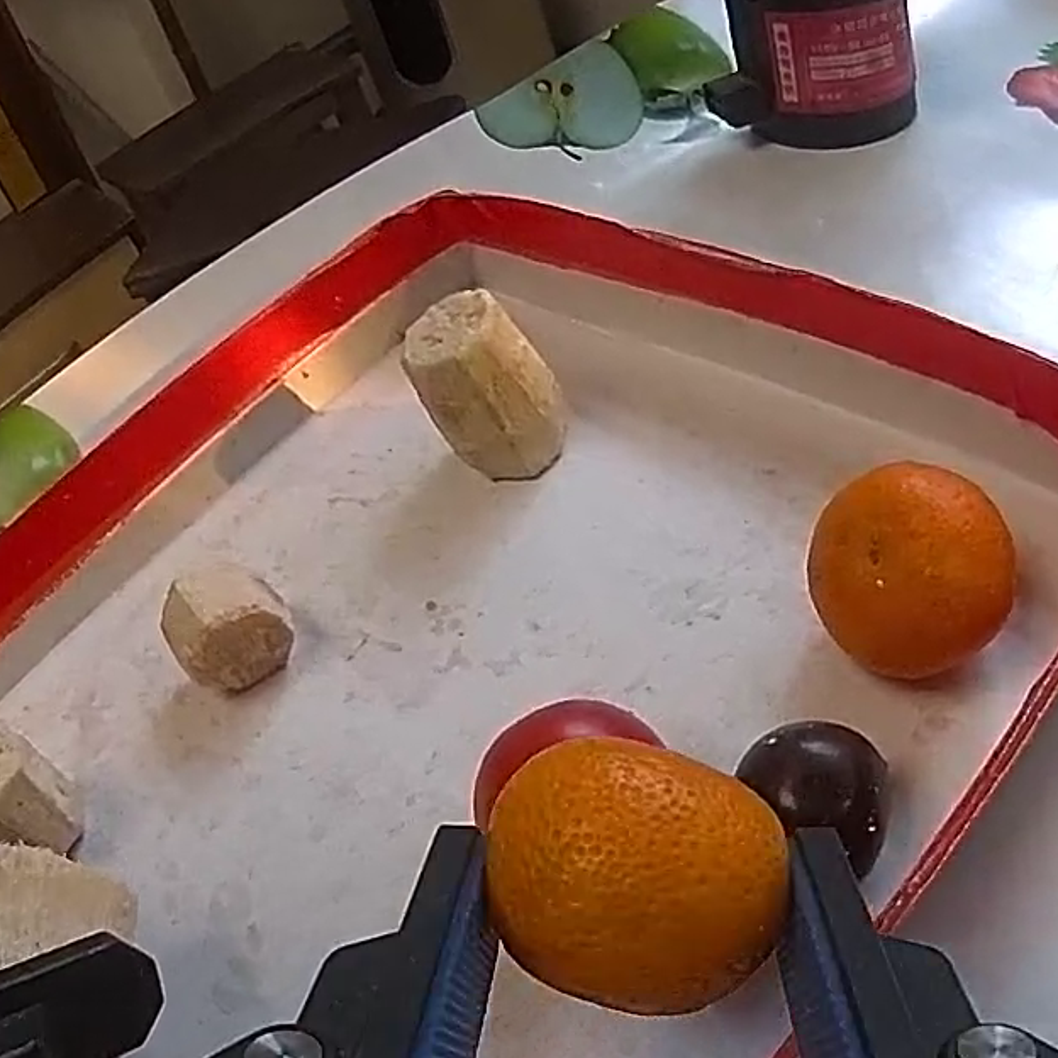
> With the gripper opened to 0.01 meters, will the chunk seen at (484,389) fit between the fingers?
No
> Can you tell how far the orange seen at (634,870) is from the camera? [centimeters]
10.5 centimeters
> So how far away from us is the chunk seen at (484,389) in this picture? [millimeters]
211 millimeters
